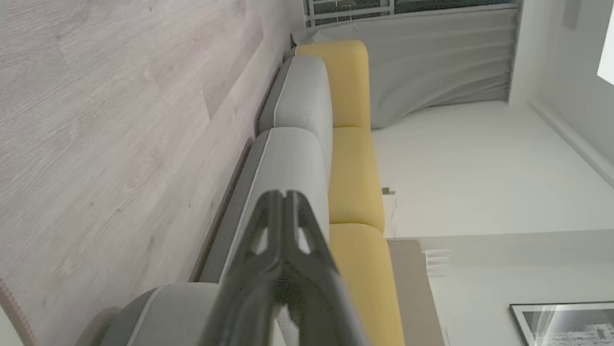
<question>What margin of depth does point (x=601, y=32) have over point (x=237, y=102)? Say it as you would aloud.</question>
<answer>One thousand three hundred seventy-eight millimetres.</answer>
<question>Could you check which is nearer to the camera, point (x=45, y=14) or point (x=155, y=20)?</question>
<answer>Point (x=45, y=14).</answer>
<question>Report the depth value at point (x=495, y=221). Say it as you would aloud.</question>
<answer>Two thousand five hundred sixty-six millimetres.</answer>
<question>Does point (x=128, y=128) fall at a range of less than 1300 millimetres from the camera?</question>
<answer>Yes.</answer>
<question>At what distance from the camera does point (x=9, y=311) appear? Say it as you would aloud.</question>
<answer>Three hundred eighty-nine millimetres.</answer>
